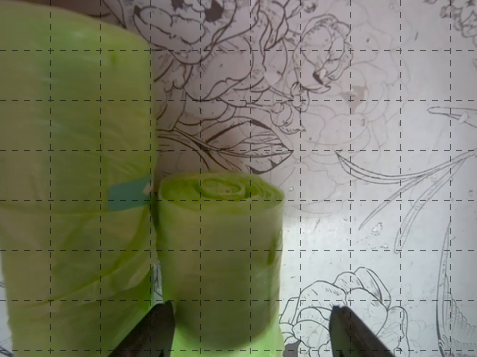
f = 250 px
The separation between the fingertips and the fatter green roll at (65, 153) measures 0.082 meters.
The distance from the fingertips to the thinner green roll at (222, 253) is 0.031 meters.
